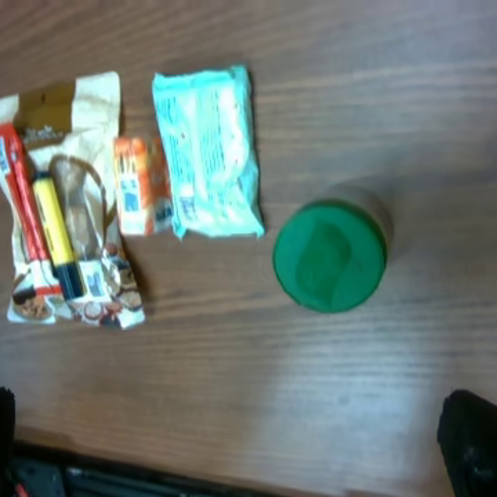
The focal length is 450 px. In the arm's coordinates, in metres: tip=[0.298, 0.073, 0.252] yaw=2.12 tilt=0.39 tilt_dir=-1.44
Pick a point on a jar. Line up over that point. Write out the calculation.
Jar: pixel (330, 256)
Where the gripper would land: (339, 230)
Error right in the image ≈ -0.004 m
Error up in the image ≈ -0.016 m
Image right, in the arm's axes = (cos(yaw), sin(yaw)) = (cos(2.12), sin(2.12)) = (-0.522, 0.853)
Image up, in the arm's axes = (-sin(yaw), cos(yaw)) = (-0.853, -0.522)
Move = error right × image right + error up × image up = -0.004 × (-0.522, 0.853) + (-0.016) × (-0.853, -0.522) = (0.016, 0.005) m
Target = tip + move = (0.298, 0.073) + (0.016, 0.005) = (0.314, 0.078) m
Length of the move = √(0.016² + 0.005²) = 0.017 m
Lined up before moving (within 0.02 m)? 0.017 < 0.02, so yes
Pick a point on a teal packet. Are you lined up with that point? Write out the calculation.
Teal packet: pixel (207, 152)
Where the gripper would land: (339, 230)
Error right in the image ≈ -0.108 m
Error up in the image ≈ 0.037 m
Image right, in the arm's axes = (cos(yaw), sin(yaw)) = (cos(2.12), sin(2.12)) = (-0.522, 0.853)
Image up, in the arm's axes = (-sin(yaw), cos(yaw)) = (-0.853, -0.522)
Move = error right × image right + error up × image up = -0.108 × (-0.522, 0.853) + 0.037 × (-0.853, -0.522) = (0.025, -0.111) m
Target = tip + move = (0.298, 0.073) + (0.025, -0.111) = (0.323, -0.038) m
Length of the move = √(0.025² + (-0.111)²) = 0.114 m
Lined up (within 0.02 m)? 0.114 ≥ 0.02, so no
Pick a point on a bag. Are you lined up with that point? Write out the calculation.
Bag: pixel (60, 207)
Where the gripper would land: (339, 230)
Error right in the image ≈ -0.248 m
Error up in the image ≈ -0.015 m, ignoring height (the point only appears above the landing spot because of the viewpoint)
Image right, in the arm's axes = (cos(yaw), sin(yaw)) = (cos(2.12), sin(2.12)) = (-0.522, 0.853)
Image up, in the arm's axes = (-sin(yaw), cos(yaw)) = (-0.853, -0.522)
Move = error right × image right + error up × image up = -0.248 × (-0.522, 0.853) + (-0.015) × (-0.853, -0.522) = (0.142, -0.204) m
Target = tip + move = (0.298, 0.073) + (0.142, -0.204) = (0.440, -0.131) m
Length of the move = √(0.142² + (-0.204)²) = 0.249 m
Lined up (within 0.02 m)? 0.249 ≥ 0.02, so no
